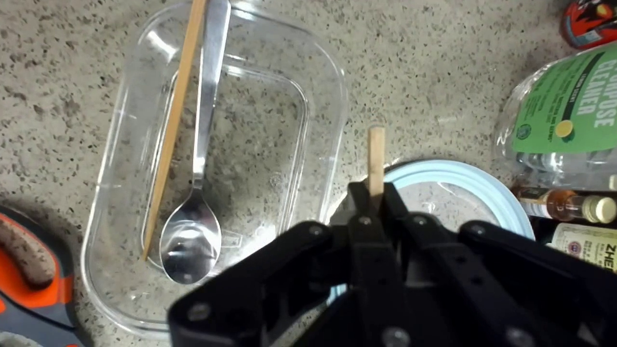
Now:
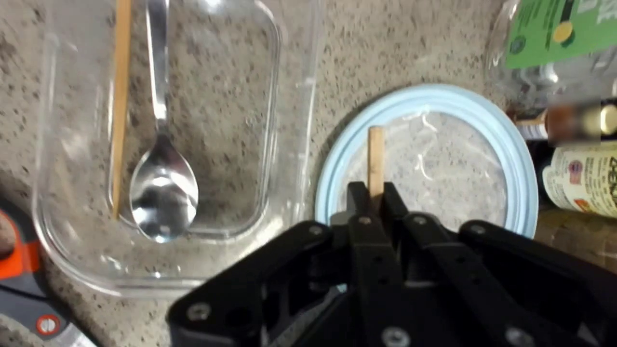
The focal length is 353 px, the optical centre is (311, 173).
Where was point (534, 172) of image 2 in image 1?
hidden
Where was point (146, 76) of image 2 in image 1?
[188, 135]
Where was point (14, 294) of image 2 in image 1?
[46, 324]
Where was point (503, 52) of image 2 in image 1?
[511, 133]
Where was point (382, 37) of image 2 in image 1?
[399, 114]
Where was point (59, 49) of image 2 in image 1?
[116, 108]
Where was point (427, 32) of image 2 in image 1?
[441, 111]
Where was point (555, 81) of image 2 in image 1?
[555, 169]
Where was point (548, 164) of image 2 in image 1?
[549, 241]
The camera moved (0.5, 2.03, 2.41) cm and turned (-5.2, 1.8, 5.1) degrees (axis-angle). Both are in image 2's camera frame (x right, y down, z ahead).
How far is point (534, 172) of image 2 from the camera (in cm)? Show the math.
Same point in image 1: hidden, so can't triangulate
Estimated depth ~ 29.5 cm
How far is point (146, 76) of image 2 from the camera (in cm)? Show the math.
Same point in image 1: (188, 135)
Lens distortion: small
Corrected for the turn = (188, 135) rotated by (5.2, -1.8, -5.1) degrees = (169, 114)
Parallax in y = 114 - 76 = 38 px
Pixels from centre = 114 - 173 = -59 px
Depth = (focal length * move down - pixels from centre * move ahead) / parallax = (353 * 2.03 - (-59) * 2.41) / 38 = (716.59 - (-142.19)) / 38 = 858.78 / 38 = 22.6 cm
